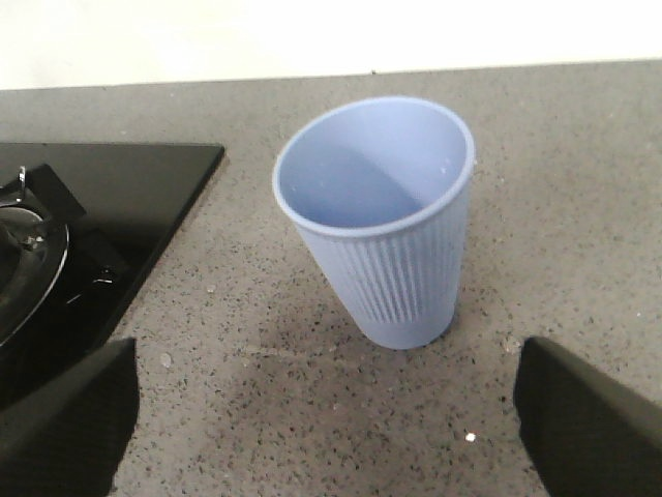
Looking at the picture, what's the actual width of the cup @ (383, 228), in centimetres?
about 7.7 cm

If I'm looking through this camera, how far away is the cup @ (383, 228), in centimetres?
about 17.9 cm

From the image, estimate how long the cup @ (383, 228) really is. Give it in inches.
about 4.3 in

